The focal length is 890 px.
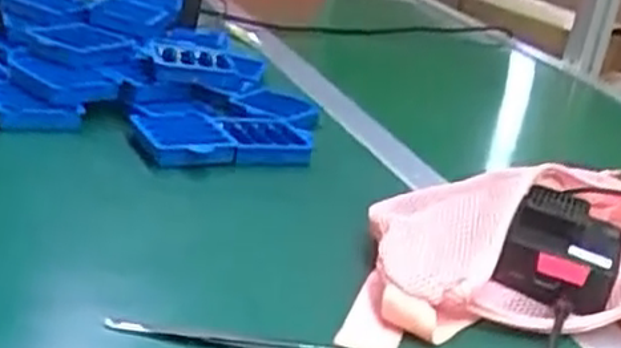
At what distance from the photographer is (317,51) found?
1.125 meters

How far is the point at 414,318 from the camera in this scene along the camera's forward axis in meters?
0.463

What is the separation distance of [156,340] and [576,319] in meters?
0.232

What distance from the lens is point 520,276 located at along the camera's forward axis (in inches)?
20.23

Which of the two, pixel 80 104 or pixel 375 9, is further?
pixel 375 9

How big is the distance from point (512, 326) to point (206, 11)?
0.615 metres

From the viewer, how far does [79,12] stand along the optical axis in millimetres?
767

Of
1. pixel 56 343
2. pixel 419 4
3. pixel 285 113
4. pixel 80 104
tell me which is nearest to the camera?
pixel 56 343

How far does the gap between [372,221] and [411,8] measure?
95.8 centimetres

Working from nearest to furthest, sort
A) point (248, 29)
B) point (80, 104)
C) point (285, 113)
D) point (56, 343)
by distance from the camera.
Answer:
point (56, 343)
point (80, 104)
point (285, 113)
point (248, 29)

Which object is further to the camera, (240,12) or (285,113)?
(240,12)

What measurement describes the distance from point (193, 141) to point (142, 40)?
6.16 inches

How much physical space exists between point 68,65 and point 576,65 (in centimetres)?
61.6

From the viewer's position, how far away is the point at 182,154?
0.629 metres

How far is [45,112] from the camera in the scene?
2.117ft

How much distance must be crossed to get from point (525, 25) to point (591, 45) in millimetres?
709

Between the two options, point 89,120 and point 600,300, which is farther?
point 89,120

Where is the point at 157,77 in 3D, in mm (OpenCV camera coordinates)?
(-118, -75, 688)

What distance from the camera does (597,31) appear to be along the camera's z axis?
3.402ft

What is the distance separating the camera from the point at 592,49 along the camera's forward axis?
41.61 inches

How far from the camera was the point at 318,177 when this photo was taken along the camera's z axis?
655mm

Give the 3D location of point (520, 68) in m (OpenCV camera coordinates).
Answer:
(0.419, -0.211, 1.760)

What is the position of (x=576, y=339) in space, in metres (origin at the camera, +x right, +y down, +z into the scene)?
(0.147, 0.092, 0.489)
